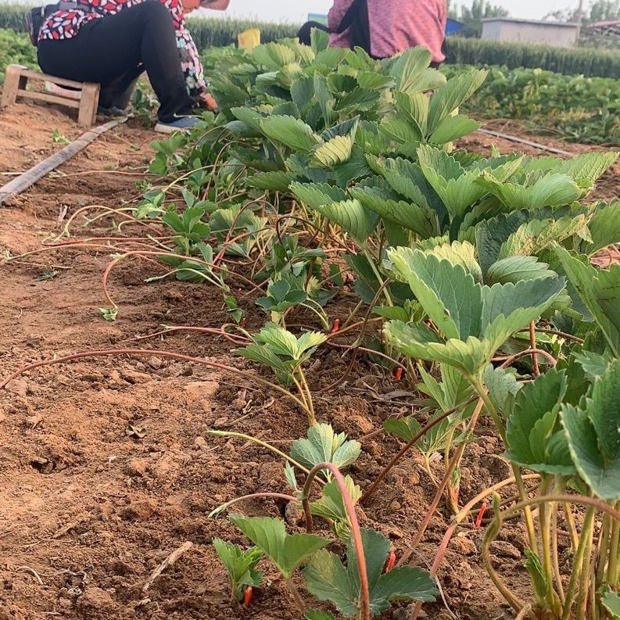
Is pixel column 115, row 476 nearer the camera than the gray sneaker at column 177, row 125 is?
yes
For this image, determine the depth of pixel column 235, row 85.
Looks like 3.24 m.
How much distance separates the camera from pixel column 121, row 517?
1.95 m from the camera.
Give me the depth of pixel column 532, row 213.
The camera is 1.88 m from pixel column 532, row 213.
